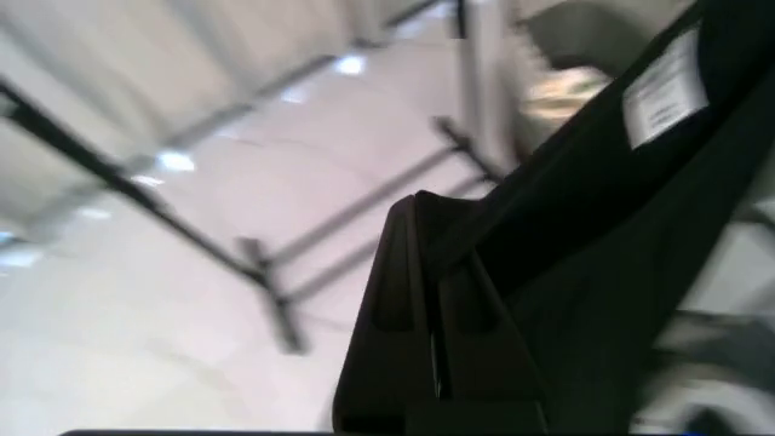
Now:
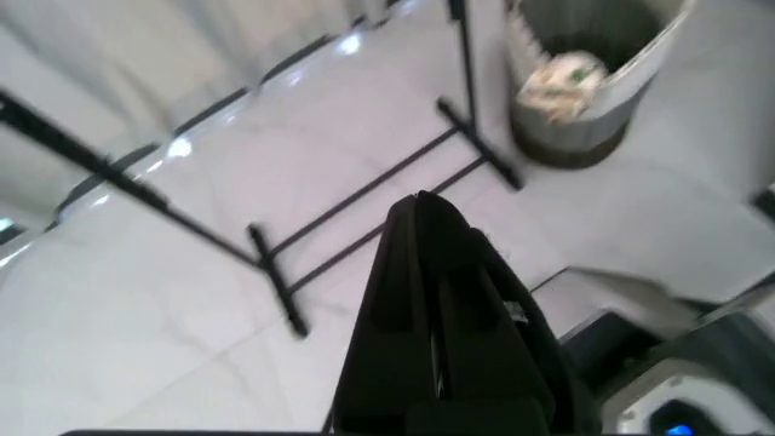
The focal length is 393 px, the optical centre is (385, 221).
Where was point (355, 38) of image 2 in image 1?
[355, 58]
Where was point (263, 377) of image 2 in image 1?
[256, 394]
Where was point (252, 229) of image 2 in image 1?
[250, 242]
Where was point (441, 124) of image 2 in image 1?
[441, 142]
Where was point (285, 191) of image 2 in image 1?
[283, 206]
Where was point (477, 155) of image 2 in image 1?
[479, 173]
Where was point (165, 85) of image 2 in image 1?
[167, 99]
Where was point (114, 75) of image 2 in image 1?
[117, 88]
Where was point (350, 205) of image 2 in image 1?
[349, 220]
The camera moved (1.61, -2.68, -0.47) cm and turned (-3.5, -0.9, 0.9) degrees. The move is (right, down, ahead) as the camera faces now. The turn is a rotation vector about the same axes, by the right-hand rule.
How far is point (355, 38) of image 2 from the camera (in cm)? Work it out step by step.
In image 1: (355, 58)
Lens distortion: small
With the camera's turn undone = (355, 58) rotated by (3.5, 0.9, -0.9) degrees = (358, 30)
Disparity in y = 30 - 38 = -8 px, too small to triangulate
Depth ~ 153.2 cm
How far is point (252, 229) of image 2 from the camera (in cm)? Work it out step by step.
In image 1: (250, 242)
Lens distortion: small
With the camera's turn undone = (250, 242) rotated by (3.5, 0.9, -0.9) degrees = (257, 220)
Disparity in y = 220 - 229 = -9 px, too small to triangulate
Depth ~ 121.4 cm
